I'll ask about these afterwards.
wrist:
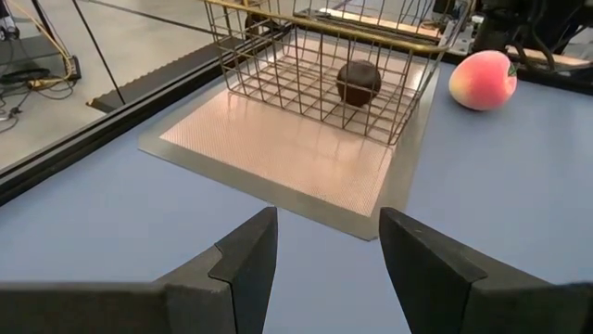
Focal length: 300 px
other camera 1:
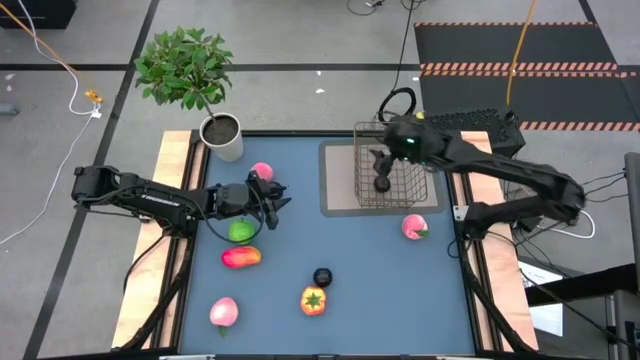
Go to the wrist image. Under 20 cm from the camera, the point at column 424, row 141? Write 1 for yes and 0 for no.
0
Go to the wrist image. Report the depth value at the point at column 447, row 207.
28.7 cm
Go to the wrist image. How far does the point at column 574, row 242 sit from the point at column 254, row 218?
31.2 cm
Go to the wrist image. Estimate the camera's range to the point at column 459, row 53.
52.8 cm
